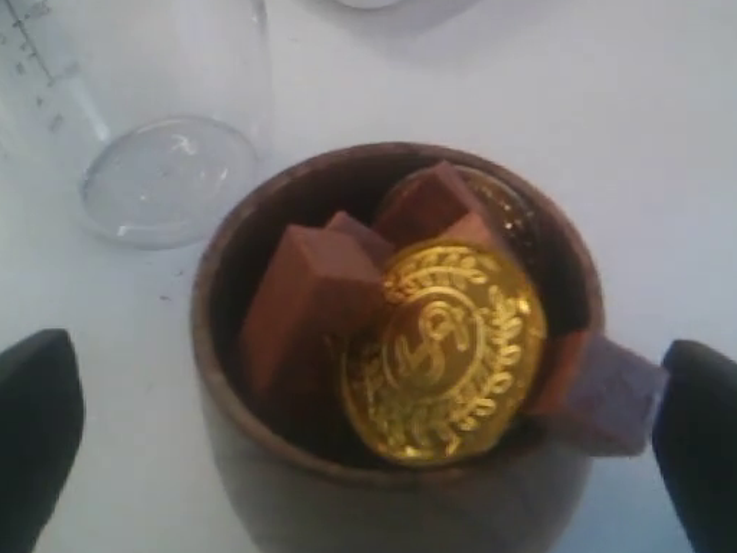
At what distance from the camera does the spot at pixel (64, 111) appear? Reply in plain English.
Looks like 7.1 inches.
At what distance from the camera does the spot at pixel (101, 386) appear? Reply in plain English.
Looks like 7.5 inches.
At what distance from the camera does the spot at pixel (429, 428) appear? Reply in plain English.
Looks like 3.7 inches.
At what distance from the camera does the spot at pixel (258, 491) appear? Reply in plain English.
Looks like 4.2 inches.
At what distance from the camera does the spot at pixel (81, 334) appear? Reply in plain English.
Looks like 8.0 inches.
